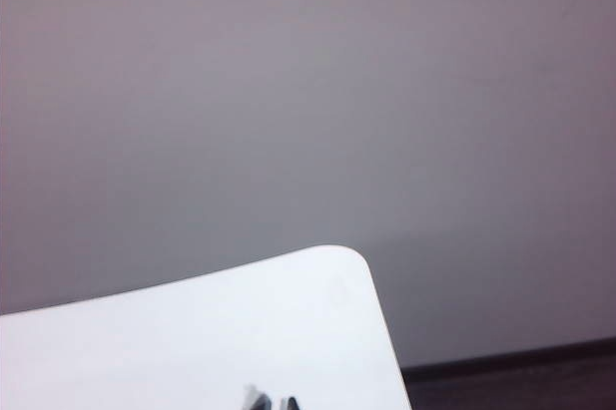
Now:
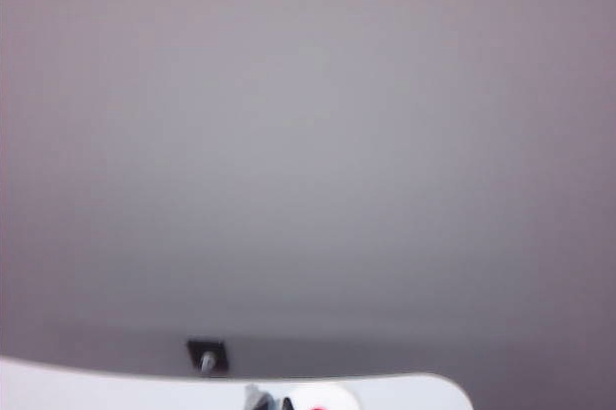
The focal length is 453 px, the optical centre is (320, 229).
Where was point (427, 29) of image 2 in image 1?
out of view
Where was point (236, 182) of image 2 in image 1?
[83, 101]
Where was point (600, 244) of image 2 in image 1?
[472, 114]
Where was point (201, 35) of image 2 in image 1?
out of view
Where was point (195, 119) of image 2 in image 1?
[16, 29]
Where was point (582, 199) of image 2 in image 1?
[448, 67]
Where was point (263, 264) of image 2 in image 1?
[138, 198]
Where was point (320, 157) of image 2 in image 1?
[176, 56]
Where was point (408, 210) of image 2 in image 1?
[284, 107]
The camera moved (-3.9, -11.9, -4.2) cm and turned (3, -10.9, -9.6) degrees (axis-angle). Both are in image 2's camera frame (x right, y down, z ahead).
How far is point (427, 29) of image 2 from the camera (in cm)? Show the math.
In image 1: out of view, so can't triangulate
Depth ~ 62.6 cm
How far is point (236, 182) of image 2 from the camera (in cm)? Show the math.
In image 1: (83, 101)
Lens distortion: small
Without the rotation = (83, 101) rotated by (-3, 10.9, 9.6) degrees = (206, 107)
Shift in y = 107 - 182 = -75 px
Pixels from centre = 107 - 229 = -122 px
Depth = (focal length * move down - pixels from centre * move ahead) / shift = (453 * (-11.9) - (-122) * (-4.2)) / (-75) = (-5390.7 - 512.4) / (-75) = -5903.1 / (-75) = 78.7 cm
